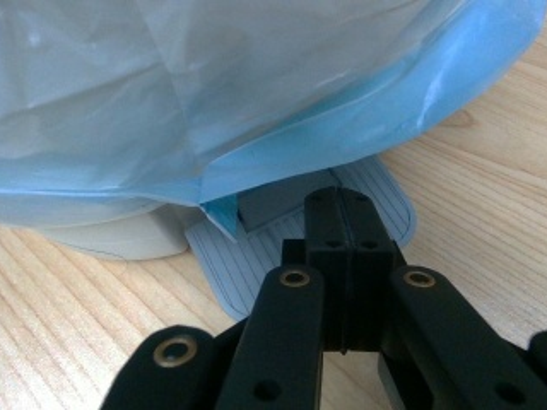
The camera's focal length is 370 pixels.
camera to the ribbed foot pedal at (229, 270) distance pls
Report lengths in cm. 10.1 cm
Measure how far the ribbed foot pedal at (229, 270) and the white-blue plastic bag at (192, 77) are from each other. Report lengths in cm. 5.5 cm
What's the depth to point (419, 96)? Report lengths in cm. 8.0 cm
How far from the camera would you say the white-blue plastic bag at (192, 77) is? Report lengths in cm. 6.1 cm
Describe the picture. A black gripper reaches toward a ribbed grey pedal-like piece at the base of a pale object draped with a blue and white plastic bag, on a light wood-grain surface.
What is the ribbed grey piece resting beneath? The ribbed grey piece is partly under the edge of the blue and white plastic bag.
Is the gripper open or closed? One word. Closed
